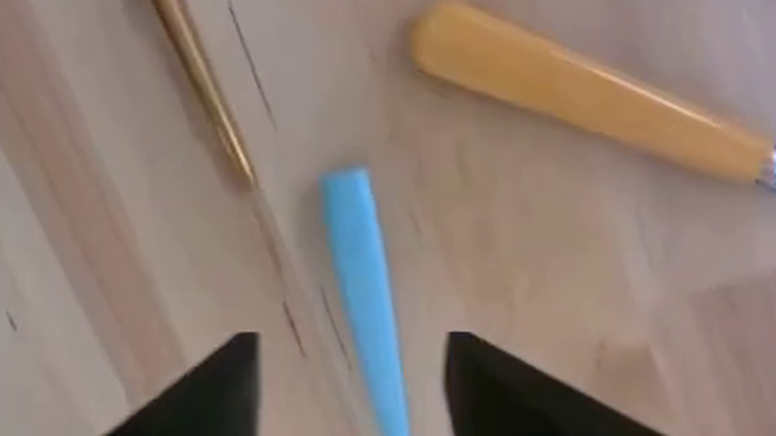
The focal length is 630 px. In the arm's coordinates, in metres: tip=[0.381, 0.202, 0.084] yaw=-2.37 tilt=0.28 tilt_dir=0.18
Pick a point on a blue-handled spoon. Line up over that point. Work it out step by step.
Blue-handled spoon: pixel (369, 328)
Spot straight below the gripper: (407, 262)
Error right in the image ≈ -0.010 m
Error up in the image ≈ -0.019 m
Image right, in the arm's axes = (cos(yaw), sin(yaw)) = (cos(-2.37), sin(-2.37)) = (-0.717, -0.697)
Image up, in the arm's axes = (-sin(yaw), cos(yaw)) = (0.697, -0.717)
Move = error right × image right + error up × image up = -0.010 × (-0.717, -0.697) + (-0.019) × (0.697, -0.717) = (-0.006, 0.021) m
New position = tip + move = (0.381, 0.202) + (-0.006, 0.021) = (0.375, 0.223) m
Distance to move = √((-0.006)² + 0.021²) = 0.022 m
Lined up before moving (within 0.02 m)? 0.022 ≥ 0.02, so no
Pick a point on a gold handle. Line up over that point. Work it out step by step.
Gold handle: pixel (186, 51)
Spot straight below the gripper: (407, 262)
Error right in the image ≈ -0.065 m
Error up in the image ≈ 0.061 m
Image right, in the arm's axes = (cos(yaw), sin(yaw)) = (cos(-2.37), sin(-2.37)) = (-0.717, -0.697)
Image up, in the arm's axes = (-sin(yaw), cos(yaw)) = (0.697, -0.717)
Move = error right × image right + error up × image up = -0.065 × (-0.717, -0.697) + 0.061 × (0.697, -0.717) = (0.089, 0.002) m
New position = tip + move = (0.381, 0.202) + (0.089, 0.002) = (0.470, 0.204) m
Distance to move = √(0.089² + 0.002²) = 0.089 m
Lined up before moving (within 0.02 m)? 0.089 ≥ 0.02, so no
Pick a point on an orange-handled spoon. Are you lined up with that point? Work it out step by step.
Orange-handled spoon: pixel (601, 99)
Spot straight below the gripper: (407, 262)
Error right in the image ≈ 0.048 m
Error up in the image ≈ 0.047 m
Image right, in the arm's axes = (cos(yaw), sin(yaw)) = (cos(-2.37), sin(-2.37)) = (-0.717, -0.697)
Image up, in the arm's axes = (-sin(yaw), cos(yaw)) = (0.697, -0.717)
Move = error right × image right + error up × image up = 0.048 × (-0.717, -0.697) + 0.047 × (0.697, -0.717) = (-0.002, -0.067) m
New position = tip + move = (0.381, 0.202) + (-0.002, -0.067) = (0.379, 0.135) m
Distance to move = √((-0.002)² + (-0.067)²) = 0.067 m
Lined up (within 0.02 m)? 0.067 ≥ 0.02, so no
